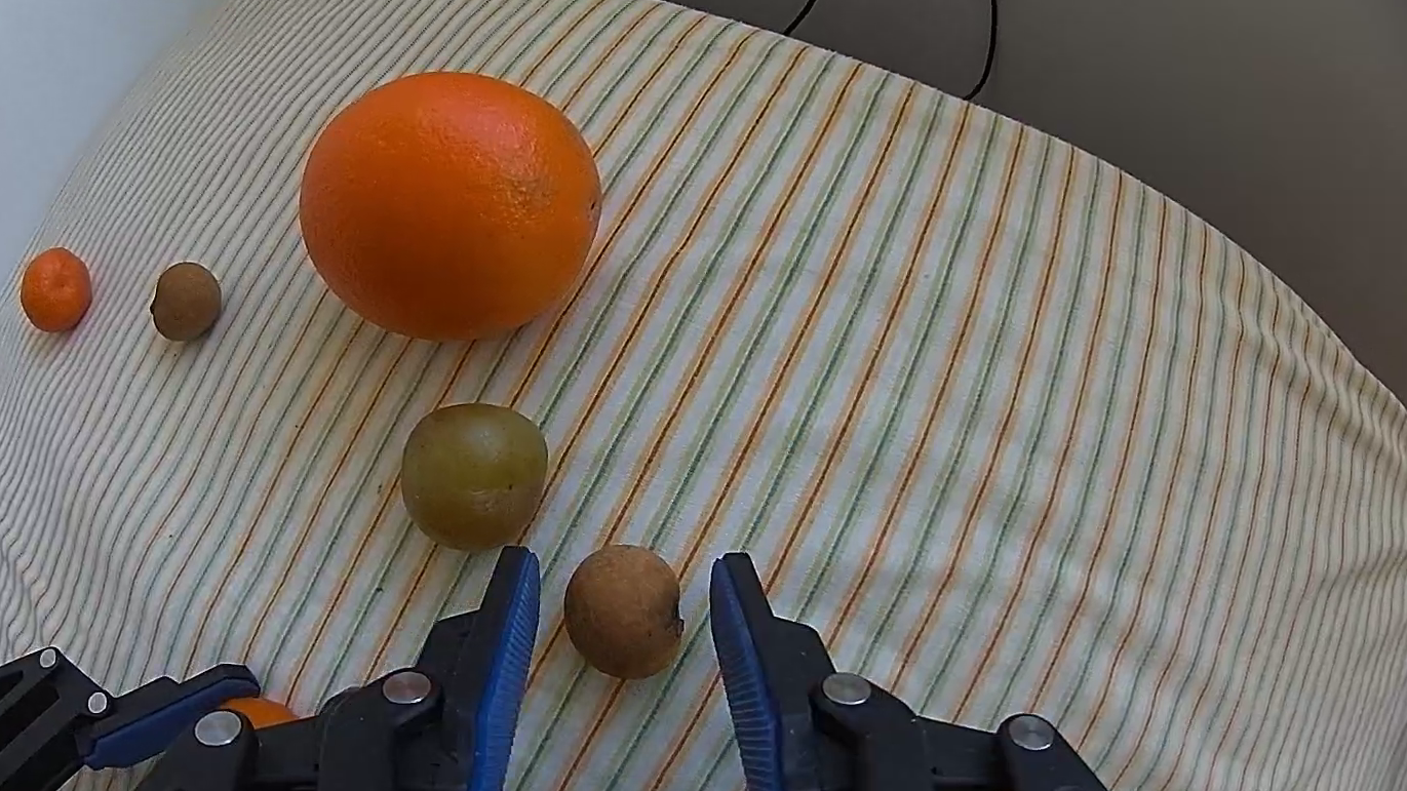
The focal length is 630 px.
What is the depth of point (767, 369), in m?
0.149
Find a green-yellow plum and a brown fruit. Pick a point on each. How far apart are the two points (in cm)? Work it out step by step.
Green-yellow plum: at (473, 475), depth: about 12.8 cm
Brown fruit: at (622, 610), depth: about 12.0 cm
Gap across the image: about 4.0 cm
Depth gap = 12.8 - 12.0 = 0.8 cm
Straight-line distance = sqrt(gap across the image^2 + depth gap^2) = sqrt(4.0^2 + 0.8^2) = 4.1 cm
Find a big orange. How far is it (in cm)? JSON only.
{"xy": [451, 205], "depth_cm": 11.8}
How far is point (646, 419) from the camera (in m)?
0.151
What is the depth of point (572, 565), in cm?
14.5
